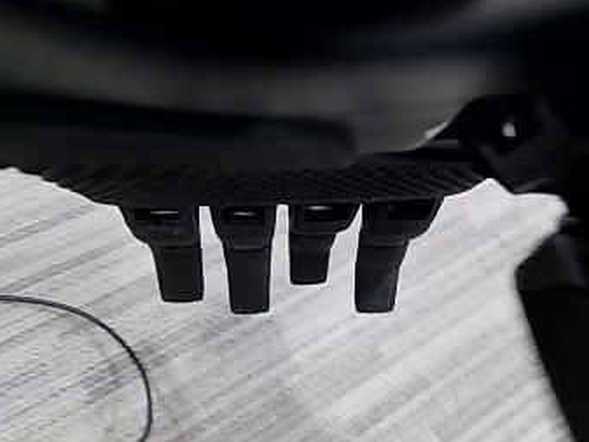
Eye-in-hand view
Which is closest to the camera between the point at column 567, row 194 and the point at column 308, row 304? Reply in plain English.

That would be the point at column 567, row 194.

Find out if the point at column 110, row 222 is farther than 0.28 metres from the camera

yes

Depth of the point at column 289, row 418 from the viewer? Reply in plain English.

About 0.599 metres.

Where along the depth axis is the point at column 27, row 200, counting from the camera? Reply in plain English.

Roughly 0.593 metres from the viewpoint.

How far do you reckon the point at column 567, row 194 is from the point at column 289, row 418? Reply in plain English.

0.575 metres or so.

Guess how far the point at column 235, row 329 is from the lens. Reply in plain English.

Roughly 0.610 metres from the viewpoint.

